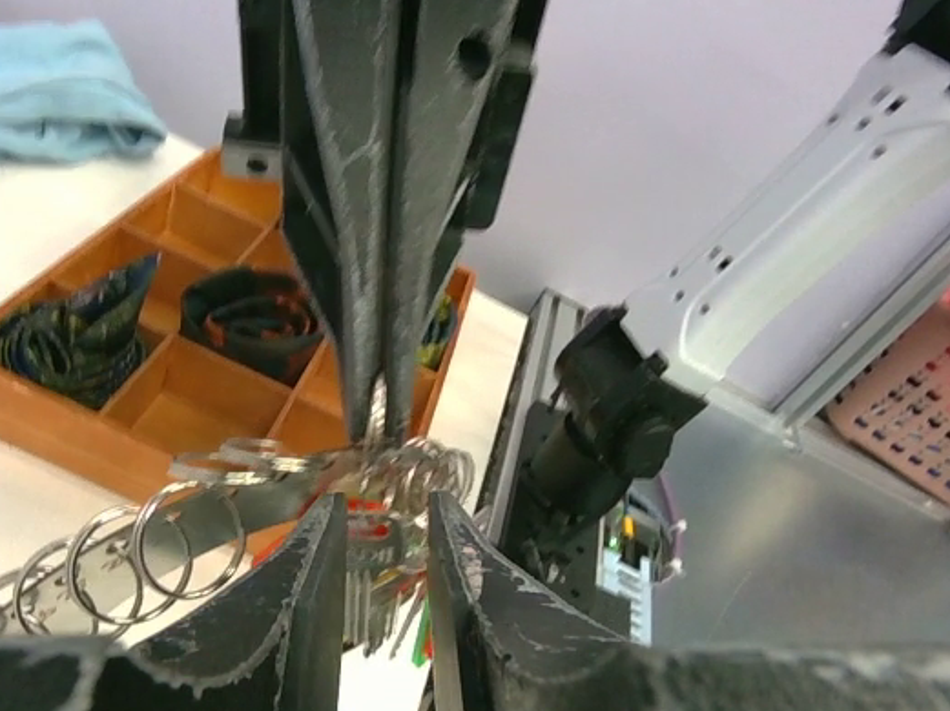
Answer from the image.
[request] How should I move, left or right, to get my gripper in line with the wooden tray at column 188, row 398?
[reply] left
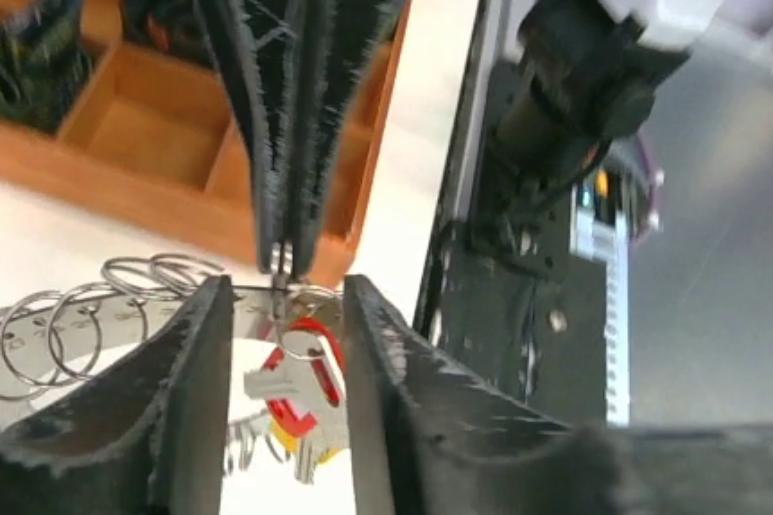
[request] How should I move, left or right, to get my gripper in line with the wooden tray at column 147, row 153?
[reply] left
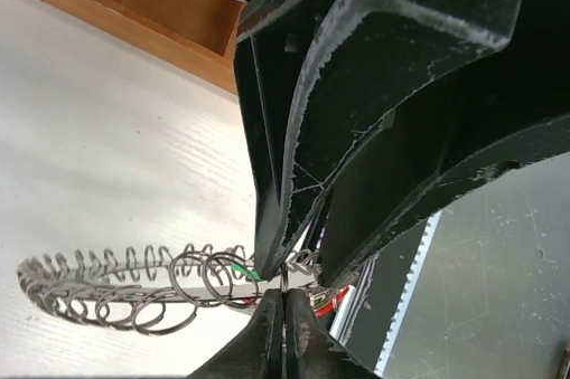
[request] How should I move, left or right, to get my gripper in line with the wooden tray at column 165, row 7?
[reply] left
